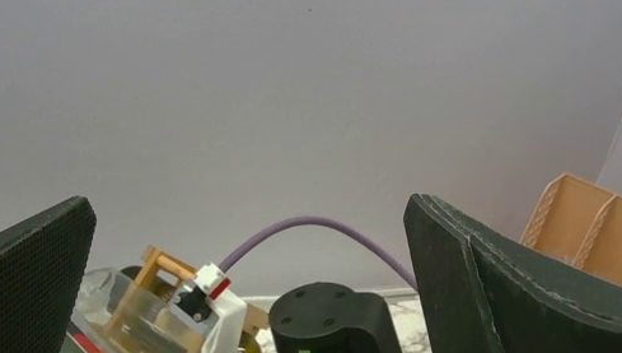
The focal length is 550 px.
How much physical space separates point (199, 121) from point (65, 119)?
0.179 metres

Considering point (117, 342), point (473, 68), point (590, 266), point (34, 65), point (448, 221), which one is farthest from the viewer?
point (590, 266)

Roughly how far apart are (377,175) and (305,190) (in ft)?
0.400

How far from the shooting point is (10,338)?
0.328ft

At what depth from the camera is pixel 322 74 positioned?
79.5 centimetres

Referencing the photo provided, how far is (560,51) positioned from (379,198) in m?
0.377

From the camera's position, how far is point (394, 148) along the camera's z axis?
2.944ft

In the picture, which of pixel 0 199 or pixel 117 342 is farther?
pixel 0 199

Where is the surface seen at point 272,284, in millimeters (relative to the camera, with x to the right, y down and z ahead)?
(-67, 185, 961)

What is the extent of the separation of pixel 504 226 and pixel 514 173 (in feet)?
0.370

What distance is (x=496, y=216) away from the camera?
1044 mm

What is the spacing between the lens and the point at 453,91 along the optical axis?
2.882 ft

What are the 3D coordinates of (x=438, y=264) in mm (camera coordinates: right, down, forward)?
(29, 20, 129)

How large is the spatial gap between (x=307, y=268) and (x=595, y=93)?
0.583 meters

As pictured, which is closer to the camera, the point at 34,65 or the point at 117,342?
the point at 117,342

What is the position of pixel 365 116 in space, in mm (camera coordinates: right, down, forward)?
(83, -93, 851)

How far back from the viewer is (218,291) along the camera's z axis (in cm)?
38.5

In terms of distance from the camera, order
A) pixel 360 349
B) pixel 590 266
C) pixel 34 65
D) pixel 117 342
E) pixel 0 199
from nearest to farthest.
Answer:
pixel 360 349 → pixel 117 342 → pixel 34 65 → pixel 0 199 → pixel 590 266

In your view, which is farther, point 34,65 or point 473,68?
point 473,68

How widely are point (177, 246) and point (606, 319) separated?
833mm

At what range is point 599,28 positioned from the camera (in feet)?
2.974

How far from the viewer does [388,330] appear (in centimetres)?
34.0

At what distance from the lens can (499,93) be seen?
0.909m
